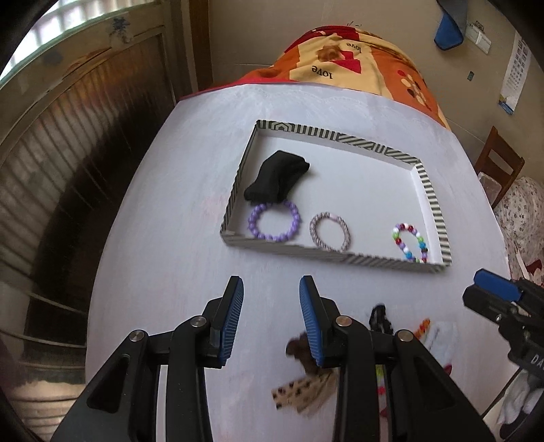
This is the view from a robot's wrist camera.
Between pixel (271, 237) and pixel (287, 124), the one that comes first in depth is pixel (271, 237).
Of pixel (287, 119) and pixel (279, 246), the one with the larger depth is pixel (287, 119).
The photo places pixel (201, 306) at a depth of 21.5 cm.
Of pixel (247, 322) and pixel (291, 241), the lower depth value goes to pixel (247, 322).
